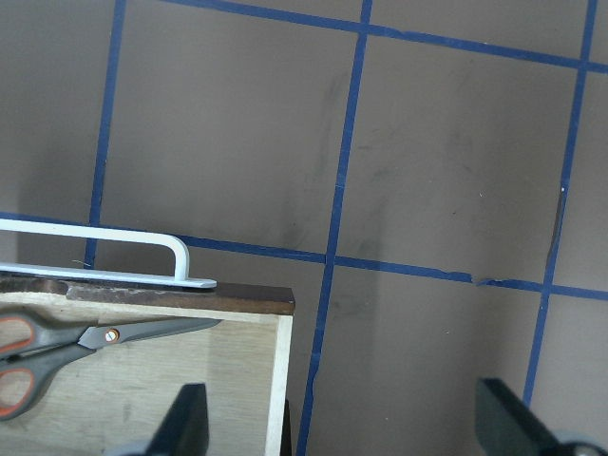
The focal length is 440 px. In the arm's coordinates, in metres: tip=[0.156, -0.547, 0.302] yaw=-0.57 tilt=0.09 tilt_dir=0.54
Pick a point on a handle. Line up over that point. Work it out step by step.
Handle: pixel (39, 368)
Spot straight below the gripper: (306, 280)
Gap right in the image ≈ -0.205 m
Gap up in the image ≈ -0.043 m
Image right, in the arm's axes = (cos(yaw), sin(yaw)) = (cos(-0.57), sin(-0.57)) = (0.842, -0.540)
Image up, in the arm's axes = (-sin(yaw), cos(yaw)) = (0.540, 0.842)
Move = gap right * image right + gap up * image up = -0.205 * (0.842, -0.540) + (-0.043) * (0.540, 0.842) = (-0.196, 0.074) m
Target = tip + move = (0.156, -0.547) + (-0.196, 0.074) = (-0.040, -0.473) m
Distance to move = sqrt((-0.196)^2 + 0.074^2) = 0.210 m
Already lined up (within 0.02 m)? 0.210 >= 0.02, so no
